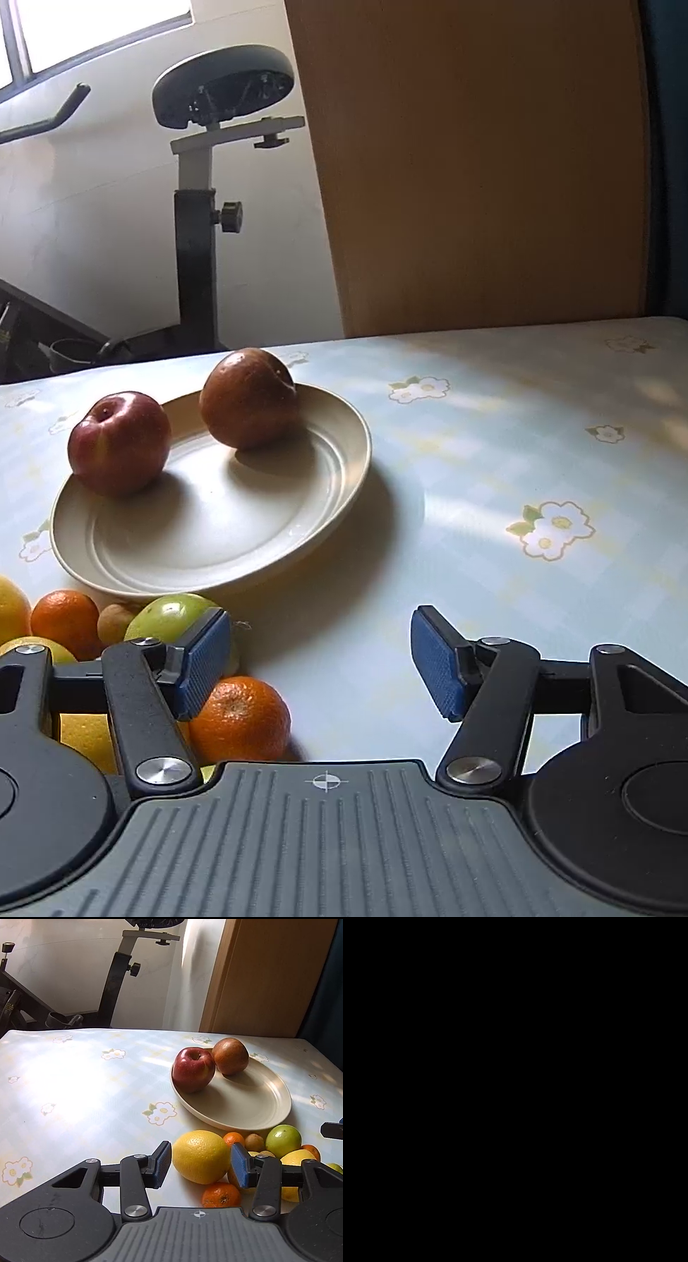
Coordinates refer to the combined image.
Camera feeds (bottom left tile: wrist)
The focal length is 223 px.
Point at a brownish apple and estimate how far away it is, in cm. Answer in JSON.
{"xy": [231, 1056], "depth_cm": 36.2}
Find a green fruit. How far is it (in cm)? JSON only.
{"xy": [283, 1140], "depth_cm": 26.5}
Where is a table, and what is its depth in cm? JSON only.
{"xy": [58, 1084], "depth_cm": 31.3}
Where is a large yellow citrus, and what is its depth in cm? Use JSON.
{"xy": [201, 1156], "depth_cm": 21.6}
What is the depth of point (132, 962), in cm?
84.5
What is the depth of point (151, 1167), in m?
0.102
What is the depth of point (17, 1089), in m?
0.281
